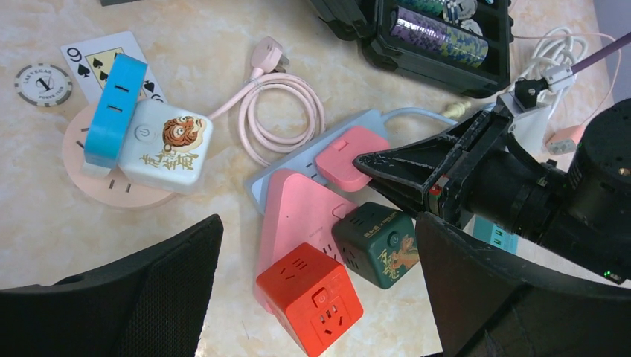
Lining my fingers up with the pink triangular socket at x=298, y=216 takes a sideways move of 0.8 inches to the left.
The blue adapter sits 5.2 inches from the gripper's fingertips.
Distance from the claw tips to the strip is estimated at 6.9 inches.
The forward offset of the pink triangular socket at x=298, y=216 from the gripper's fingertips along the tool axis is 3.3 inches.
To grasp the dark green cube at x=377, y=244, the jaws have to slide right.
I need to move sideways to line up with the white tiger cube at x=167, y=145, and the move is 4.4 inches to the left.
The side-to-side move that centers the gripper on the red cube socket at x=311, y=297 is 0.3 inches to the left.
